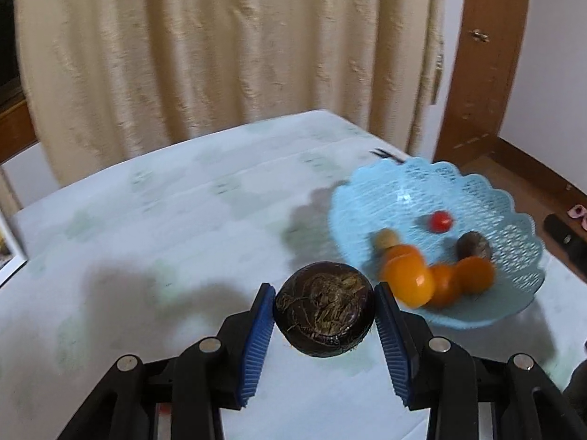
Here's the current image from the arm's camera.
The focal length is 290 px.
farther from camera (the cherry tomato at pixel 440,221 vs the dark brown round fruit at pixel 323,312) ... cherry tomato
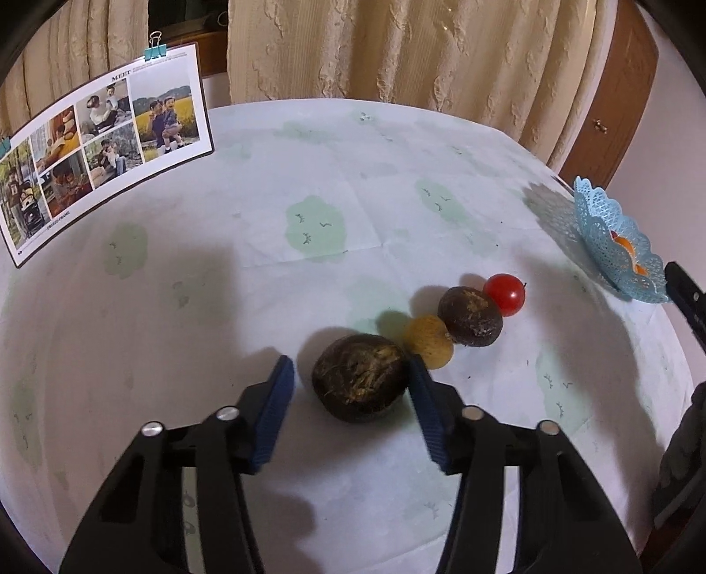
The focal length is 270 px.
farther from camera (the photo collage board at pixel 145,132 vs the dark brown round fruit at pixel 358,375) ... photo collage board
